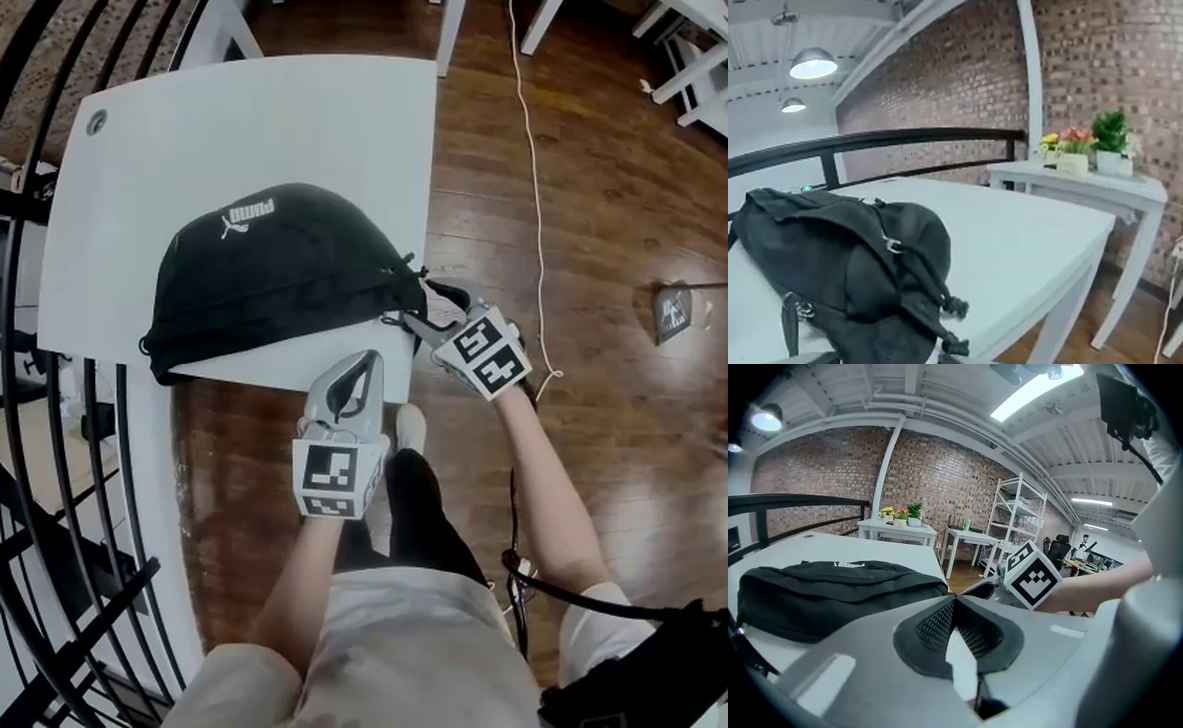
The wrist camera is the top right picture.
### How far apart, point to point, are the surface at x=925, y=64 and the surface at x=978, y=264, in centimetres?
Roughly 299.9 centimetres.

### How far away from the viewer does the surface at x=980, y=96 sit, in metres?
Roughly 2.249 metres from the viewpoint.

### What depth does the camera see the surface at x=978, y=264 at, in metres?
I'd estimate 0.201 metres.

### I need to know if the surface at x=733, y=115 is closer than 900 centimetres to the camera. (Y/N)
Y

